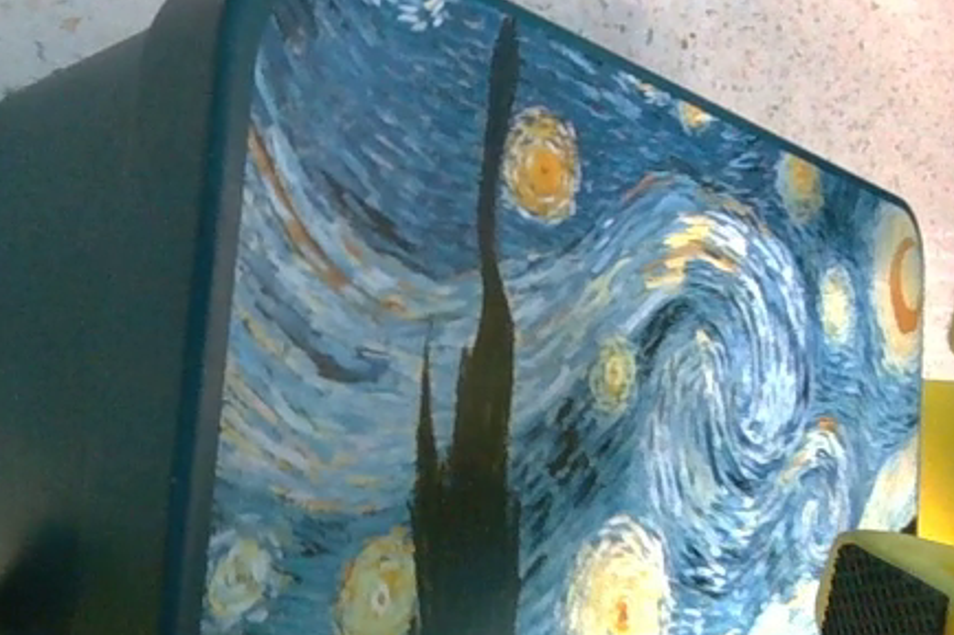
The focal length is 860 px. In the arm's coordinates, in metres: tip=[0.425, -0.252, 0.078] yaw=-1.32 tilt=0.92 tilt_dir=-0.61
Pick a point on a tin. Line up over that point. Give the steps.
Tin: at (557, 394)
Where the gripper would land: (391, 572)
Error right in the image ≈ 0.014 m
Error up in the image ≈ 0.019 m
Image right, in the arm's axes = (cos(yaw), sin(yaw)) = (cos(-1.32), sin(-1.32)) = (0.248, -0.969)
Image up, in the arm's axes = (-sin(yaw), cos(yaw)) = (0.969, 0.248)
Move = error right · image right + error up · image up = 0.014 · (0.248, -0.969) + 0.019 · (0.969, 0.248) = (0.022, -0.009) m
New position = tip + move = (0.425, -0.252) + (0.022, -0.009) = (0.447, -0.261) m
Distance to move = √(0.022² + (-0.009)²) = 0.024 m
Already lined up (within 0.02 m)? 0.024 ≥ 0.02, so no
